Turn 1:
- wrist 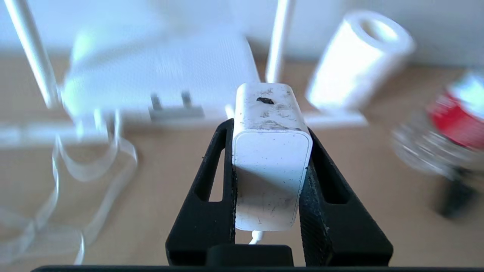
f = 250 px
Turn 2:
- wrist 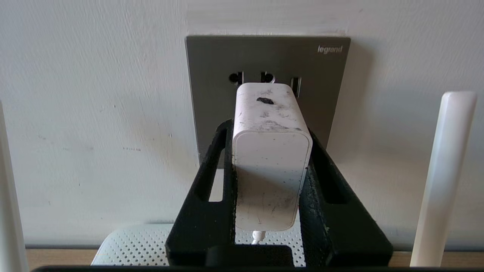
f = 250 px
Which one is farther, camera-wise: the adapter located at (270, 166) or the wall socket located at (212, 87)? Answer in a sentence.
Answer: The wall socket is further away.
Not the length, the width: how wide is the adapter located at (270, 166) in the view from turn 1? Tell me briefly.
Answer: Somewhere near 1.2 in.
